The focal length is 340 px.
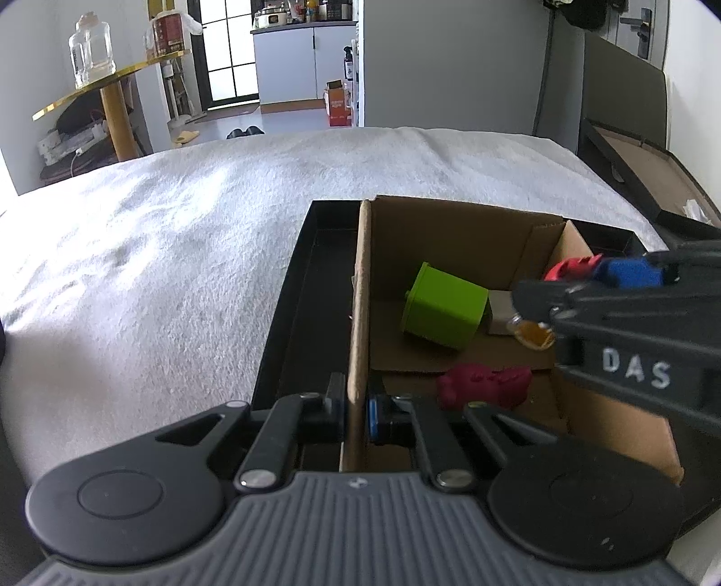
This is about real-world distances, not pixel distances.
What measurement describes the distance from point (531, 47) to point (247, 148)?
139.3 centimetres

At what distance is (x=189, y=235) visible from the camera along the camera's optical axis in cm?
34.2

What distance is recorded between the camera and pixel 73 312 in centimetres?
26.2

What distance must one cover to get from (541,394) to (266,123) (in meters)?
2.337

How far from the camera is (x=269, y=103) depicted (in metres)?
2.181

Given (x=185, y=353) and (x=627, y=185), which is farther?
(x=627, y=185)

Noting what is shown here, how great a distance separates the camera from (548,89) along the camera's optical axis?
1.151 m

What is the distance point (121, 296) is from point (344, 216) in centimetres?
23.7

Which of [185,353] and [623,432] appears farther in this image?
[185,353]

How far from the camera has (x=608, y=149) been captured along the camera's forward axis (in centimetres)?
49.4

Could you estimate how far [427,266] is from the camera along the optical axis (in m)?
0.202

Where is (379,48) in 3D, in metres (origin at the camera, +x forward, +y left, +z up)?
(1.095, -0.097, 1.027)

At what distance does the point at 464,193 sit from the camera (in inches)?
16.08

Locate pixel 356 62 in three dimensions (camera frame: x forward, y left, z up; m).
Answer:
(1.287, -0.003, 1.104)

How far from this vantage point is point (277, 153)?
0.524 metres

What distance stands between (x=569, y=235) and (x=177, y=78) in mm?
3125

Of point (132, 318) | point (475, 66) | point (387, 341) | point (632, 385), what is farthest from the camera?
point (475, 66)
